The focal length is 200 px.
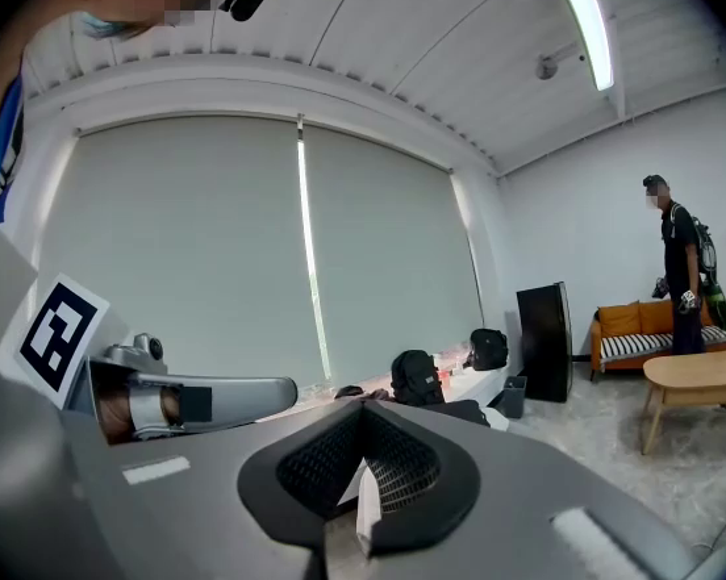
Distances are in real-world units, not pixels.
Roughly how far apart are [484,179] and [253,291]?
285.4 centimetres

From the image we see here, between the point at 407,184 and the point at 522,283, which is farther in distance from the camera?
the point at 522,283

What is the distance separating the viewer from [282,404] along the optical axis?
104 millimetres

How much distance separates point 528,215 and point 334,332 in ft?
9.628

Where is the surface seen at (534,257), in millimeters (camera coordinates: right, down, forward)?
(2289, -465, 2164)

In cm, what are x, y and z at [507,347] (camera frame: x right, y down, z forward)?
(135.7, 53.3, 158.5)

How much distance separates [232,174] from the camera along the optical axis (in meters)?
0.947

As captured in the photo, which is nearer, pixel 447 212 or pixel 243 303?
pixel 243 303

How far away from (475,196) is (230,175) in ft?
7.351

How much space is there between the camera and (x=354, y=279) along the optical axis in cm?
122.8

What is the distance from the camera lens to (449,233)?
1840 mm

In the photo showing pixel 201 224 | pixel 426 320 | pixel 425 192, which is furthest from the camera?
pixel 425 192

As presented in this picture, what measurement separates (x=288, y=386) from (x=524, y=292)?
2.049 meters

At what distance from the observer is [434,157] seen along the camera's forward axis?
6.208 ft

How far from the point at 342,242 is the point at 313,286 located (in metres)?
0.341

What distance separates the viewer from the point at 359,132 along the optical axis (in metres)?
1.447

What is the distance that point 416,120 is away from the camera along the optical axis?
1.495m

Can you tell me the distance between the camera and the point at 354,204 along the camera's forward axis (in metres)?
1.327

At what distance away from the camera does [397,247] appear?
4.772 ft

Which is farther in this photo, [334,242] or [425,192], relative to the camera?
[425,192]

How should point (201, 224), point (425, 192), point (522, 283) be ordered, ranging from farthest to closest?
point (522, 283)
point (425, 192)
point (201, 224)

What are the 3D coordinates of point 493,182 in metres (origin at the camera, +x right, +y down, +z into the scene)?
(1.849, -1.555, 2.353)

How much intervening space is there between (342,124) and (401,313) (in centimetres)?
156.0
